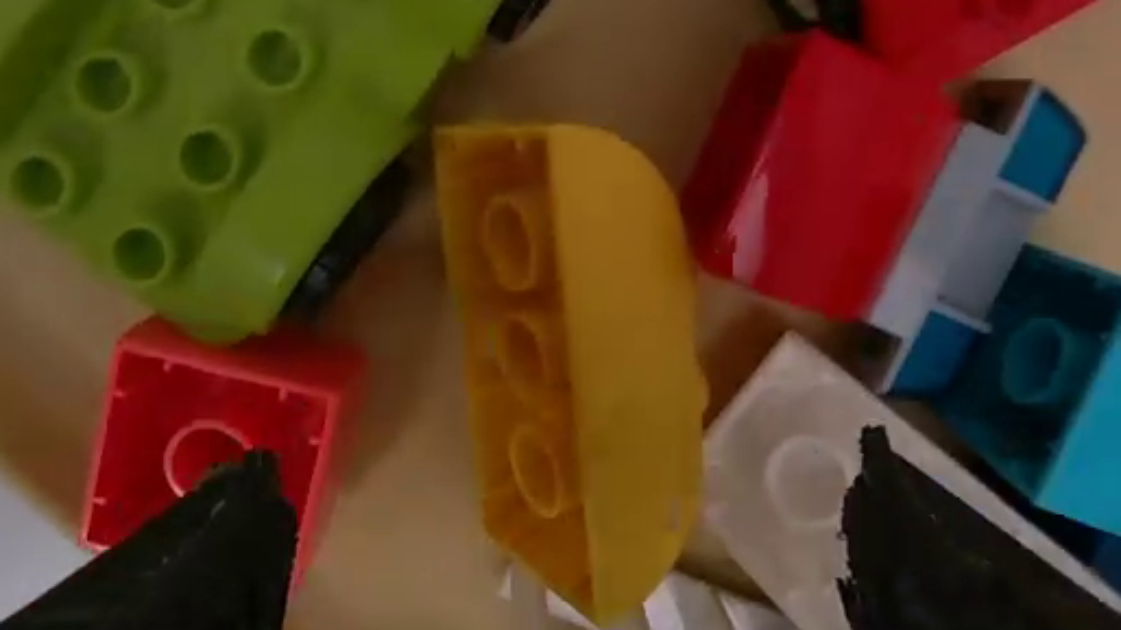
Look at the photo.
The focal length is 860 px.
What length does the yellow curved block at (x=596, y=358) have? 6.2 centimetres
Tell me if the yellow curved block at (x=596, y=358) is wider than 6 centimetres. No
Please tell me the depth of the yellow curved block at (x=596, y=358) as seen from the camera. 10.2 centimetres
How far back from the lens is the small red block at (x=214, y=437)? 12.2 centimetres
